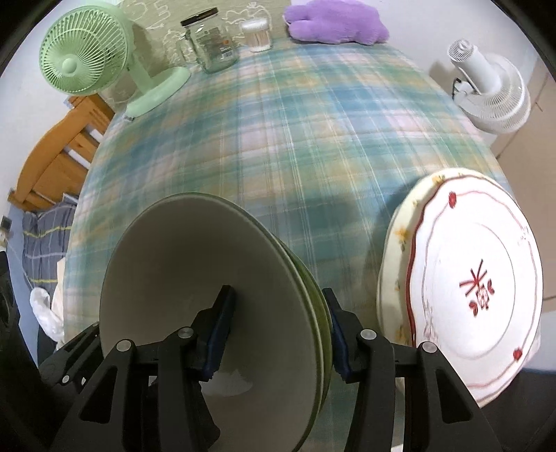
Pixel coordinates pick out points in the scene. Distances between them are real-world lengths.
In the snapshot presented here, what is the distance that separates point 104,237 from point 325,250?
28.3 cm

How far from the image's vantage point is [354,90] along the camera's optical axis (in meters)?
0.231

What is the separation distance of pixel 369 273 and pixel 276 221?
0.090 m

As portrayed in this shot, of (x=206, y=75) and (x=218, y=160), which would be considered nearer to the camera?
(x=218, y=160)

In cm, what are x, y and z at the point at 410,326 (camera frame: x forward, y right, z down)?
(9.9, 7.7, 5.1)

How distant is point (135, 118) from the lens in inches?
12.69

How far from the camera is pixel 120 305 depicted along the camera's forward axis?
0.099 metres

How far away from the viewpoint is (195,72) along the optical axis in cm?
33.9

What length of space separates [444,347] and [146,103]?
56.3cm

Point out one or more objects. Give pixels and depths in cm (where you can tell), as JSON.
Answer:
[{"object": "purple plush", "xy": [333, 21]}, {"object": "white fan", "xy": [493, 87]}, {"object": "cotton swab pot", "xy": [257, 35]}, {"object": "table", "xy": [295, 138], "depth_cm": 21.5}, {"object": "glass jar", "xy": [212, 41]}, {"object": "wooden chair", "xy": [58, 153]}]

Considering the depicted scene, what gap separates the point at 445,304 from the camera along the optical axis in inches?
4.55

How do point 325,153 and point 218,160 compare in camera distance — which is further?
point 218,160

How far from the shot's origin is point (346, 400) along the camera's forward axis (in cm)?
12.8

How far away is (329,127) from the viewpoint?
0.701ft

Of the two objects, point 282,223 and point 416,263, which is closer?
point 416,263

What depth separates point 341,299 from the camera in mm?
157

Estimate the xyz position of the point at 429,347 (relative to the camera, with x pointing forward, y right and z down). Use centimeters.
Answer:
(6.1, 6.1, 4.3)

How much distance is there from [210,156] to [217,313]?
198 millimetres
